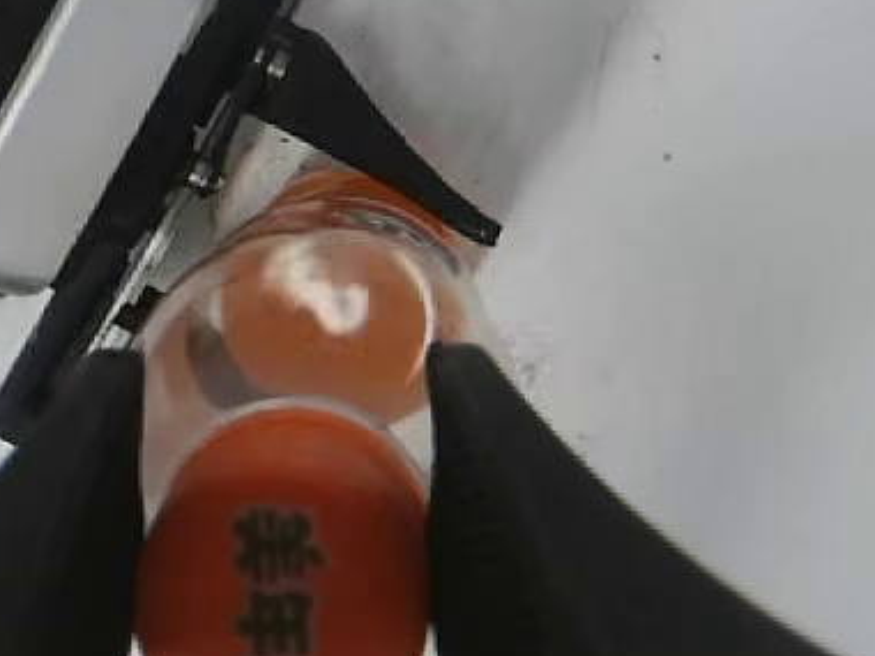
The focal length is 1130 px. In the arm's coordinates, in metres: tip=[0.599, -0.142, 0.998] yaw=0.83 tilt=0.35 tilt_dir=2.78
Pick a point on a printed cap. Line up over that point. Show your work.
Printed cap: at (284, 604)
Where the gripper would land: (289, 440)
Error right in the image ~ 0.002 m
Error up in the image ~ -0.009 m
Image right, in the arm's axes = (cos(yaw), sin(yaw)) = (cos(0.83), sin(0.83)) = (0.675, 0.738)
Image up, in the arm's axes = (-sin(yaw), cos(yaw)) = (-0.738, 0.675)
Move = error right * image right + error up * image up = 0.002 * (0.675, 0.738) + (-0.009) * (-0.738, 0.675) = (0.008, -0.005) m
New position = tip + move = (0.599, -0.142) + (0.008, -0.005) = (0.607, -0.147) m
Distance to move = sqrt(0.008**2 + (-0.005)**2) = 0.009 m
Already lined up (within 0.02 m)? 0.009 < 0.02, so yes
